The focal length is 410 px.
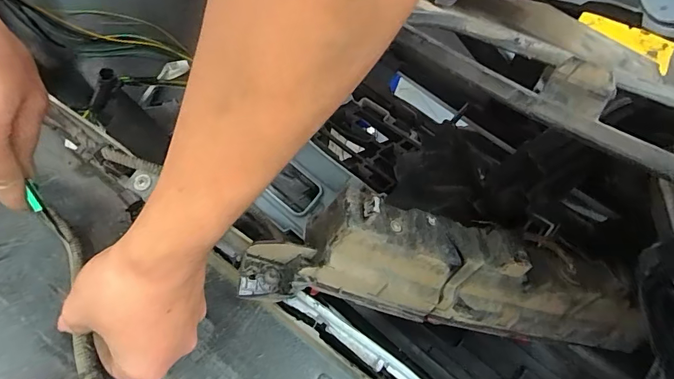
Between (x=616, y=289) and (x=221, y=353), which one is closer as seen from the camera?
(x=221, y=353)

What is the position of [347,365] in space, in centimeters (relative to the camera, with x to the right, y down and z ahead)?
(0.8, 13.0, 30.1)

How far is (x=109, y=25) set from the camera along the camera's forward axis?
47.9 centimetres

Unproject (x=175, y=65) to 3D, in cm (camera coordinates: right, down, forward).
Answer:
(-19.8, -15.1, 49.7)

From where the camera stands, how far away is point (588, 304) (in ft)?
1.141

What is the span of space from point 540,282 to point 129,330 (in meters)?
0.296

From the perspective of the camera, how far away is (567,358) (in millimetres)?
394

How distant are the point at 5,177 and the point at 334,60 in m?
0.254

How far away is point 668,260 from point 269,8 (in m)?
0.217

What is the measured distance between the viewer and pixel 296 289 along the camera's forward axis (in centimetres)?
27.8

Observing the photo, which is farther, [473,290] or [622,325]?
[622,325]

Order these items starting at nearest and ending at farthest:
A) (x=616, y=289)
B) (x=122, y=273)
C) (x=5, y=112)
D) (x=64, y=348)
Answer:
1. (x=122, y=273)
2. (x=5, y=112)
3. (x=64, y=348)
4. (x=616, y=289)

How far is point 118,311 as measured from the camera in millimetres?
222

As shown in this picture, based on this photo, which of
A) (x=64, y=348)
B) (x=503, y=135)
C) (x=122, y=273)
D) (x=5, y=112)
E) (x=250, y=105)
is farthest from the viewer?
(x=503, y=135)

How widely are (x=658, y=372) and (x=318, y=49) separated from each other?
40.9 cm

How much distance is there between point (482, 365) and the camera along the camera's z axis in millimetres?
406

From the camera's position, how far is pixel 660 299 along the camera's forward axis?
8.22 inches

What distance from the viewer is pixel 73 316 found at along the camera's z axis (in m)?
0.234

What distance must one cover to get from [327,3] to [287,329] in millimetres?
259

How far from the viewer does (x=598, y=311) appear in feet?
1.167

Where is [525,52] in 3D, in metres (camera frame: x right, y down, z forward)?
(0.091, -0.067, 0.202)

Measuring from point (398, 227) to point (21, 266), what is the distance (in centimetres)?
28.5
